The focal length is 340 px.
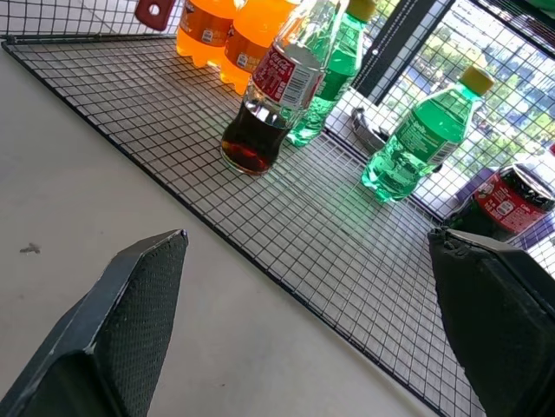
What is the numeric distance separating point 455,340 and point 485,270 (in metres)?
0.023

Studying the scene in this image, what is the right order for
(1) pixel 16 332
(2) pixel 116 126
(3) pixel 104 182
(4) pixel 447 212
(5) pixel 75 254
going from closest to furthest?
1. (1) pixel 16 332
2. (5) pixel 75 254
3. (3) pixel 104 182
4. (2) pixel 116 126
5. (4) pixel 447 212

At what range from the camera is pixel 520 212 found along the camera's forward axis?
325mm

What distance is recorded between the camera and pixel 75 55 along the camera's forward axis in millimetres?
309

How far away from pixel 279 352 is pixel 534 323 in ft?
0.541

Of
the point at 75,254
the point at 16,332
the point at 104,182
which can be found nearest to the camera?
the point at 16,332

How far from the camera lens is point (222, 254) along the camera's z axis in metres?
0.238

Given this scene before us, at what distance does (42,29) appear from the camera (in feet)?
1.000

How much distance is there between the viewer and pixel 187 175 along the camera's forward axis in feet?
0.905

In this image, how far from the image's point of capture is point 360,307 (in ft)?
0.859

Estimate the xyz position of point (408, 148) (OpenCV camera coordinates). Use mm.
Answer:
(139, -59, 350)

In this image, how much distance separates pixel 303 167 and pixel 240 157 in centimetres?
9.4

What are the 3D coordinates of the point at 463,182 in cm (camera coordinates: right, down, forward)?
(26.8, -3.5, 47.9)

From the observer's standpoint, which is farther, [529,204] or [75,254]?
[529,204]

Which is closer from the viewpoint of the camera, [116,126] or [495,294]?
[495,294]

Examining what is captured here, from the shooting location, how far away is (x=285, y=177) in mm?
344

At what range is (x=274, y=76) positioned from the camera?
0.263 metres

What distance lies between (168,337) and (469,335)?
7.2 centimetres

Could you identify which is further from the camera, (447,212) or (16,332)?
(447,212)

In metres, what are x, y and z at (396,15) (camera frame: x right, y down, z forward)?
(0.259, -0.401, 0.711)

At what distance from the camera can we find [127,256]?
0.241 feet

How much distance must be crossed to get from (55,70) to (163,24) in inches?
5.53

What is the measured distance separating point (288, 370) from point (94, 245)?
0.133 meters
